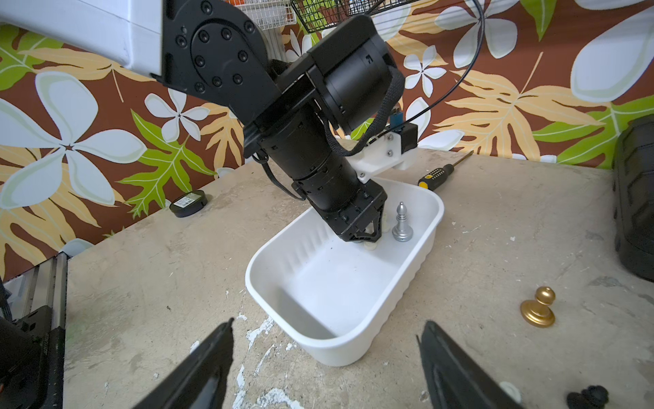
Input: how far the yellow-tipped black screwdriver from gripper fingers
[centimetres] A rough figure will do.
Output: 38 centimeters.
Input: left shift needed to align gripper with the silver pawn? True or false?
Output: False.
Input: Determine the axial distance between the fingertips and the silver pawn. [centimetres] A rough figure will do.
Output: 22 centimeters.
